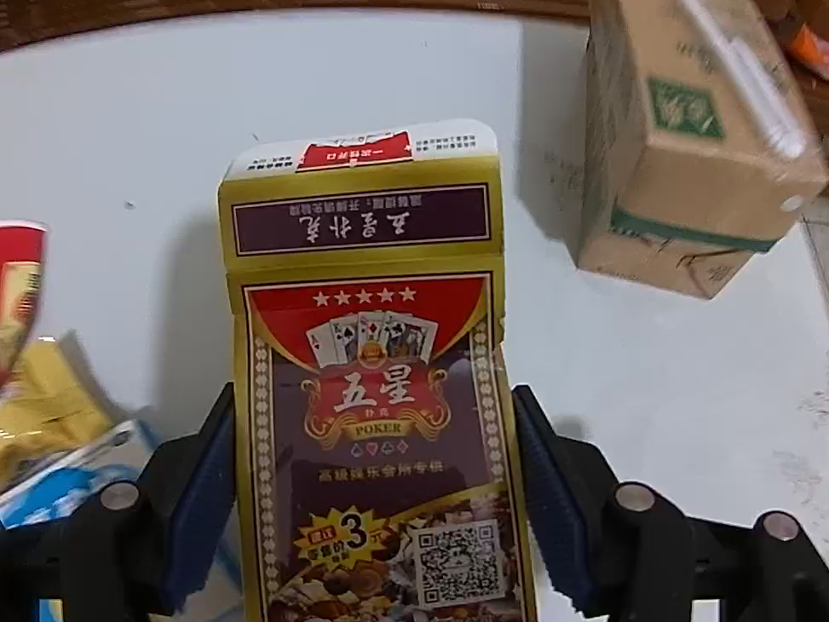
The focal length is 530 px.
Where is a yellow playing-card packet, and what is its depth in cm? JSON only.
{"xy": [379, 484], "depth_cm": 9.5}
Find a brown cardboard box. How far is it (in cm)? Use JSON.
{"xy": [691, 191], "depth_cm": 11.0}
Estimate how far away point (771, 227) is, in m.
0.110
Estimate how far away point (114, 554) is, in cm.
5.8
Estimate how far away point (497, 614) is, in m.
0.083
